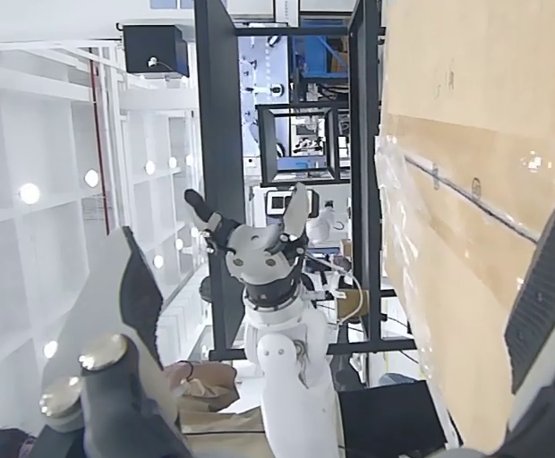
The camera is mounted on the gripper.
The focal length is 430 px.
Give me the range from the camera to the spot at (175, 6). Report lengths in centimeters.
approx. 336.3 centimeters
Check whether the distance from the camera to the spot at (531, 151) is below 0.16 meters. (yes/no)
yes
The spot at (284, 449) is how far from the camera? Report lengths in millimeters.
approx. 555 millimeters
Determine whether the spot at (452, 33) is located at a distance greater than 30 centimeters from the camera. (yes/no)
no
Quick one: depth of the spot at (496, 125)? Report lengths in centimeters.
approx. 13.8 centimeters
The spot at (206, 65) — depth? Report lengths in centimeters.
approx. 87.5 centimeters
